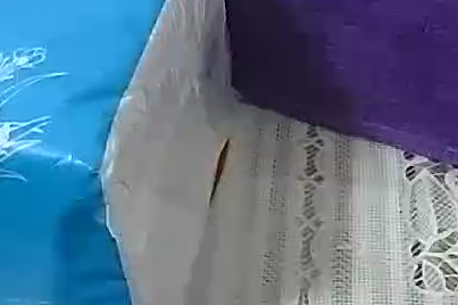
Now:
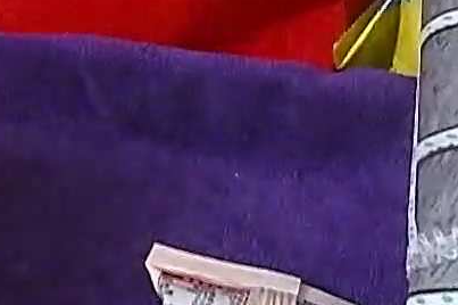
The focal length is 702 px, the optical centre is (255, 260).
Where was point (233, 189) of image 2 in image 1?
out of view
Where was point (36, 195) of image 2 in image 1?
out of view
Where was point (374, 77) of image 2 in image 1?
out of view
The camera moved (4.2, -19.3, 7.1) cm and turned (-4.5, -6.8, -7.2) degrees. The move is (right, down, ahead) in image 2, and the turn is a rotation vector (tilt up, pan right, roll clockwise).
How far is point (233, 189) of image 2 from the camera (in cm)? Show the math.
Match in image 1: out of view, so can't triangulate
Depth ~ 21.2 cm
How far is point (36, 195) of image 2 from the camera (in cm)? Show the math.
Match in image 1: out of view, so can't triangulate
Depth ~ 22.0 cm
